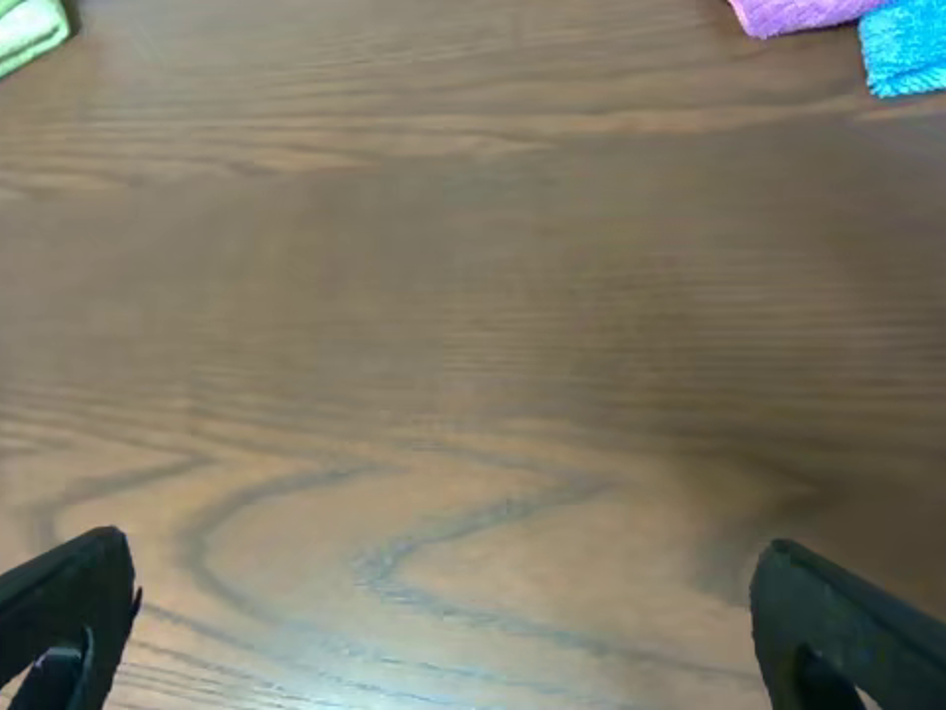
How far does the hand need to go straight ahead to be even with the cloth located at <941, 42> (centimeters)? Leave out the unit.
24

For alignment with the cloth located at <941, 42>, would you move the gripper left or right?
right

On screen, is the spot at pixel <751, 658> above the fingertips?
no

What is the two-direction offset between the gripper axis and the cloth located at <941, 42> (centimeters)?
right by 22, up by 8

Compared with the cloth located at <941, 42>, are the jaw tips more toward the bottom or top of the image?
bottom

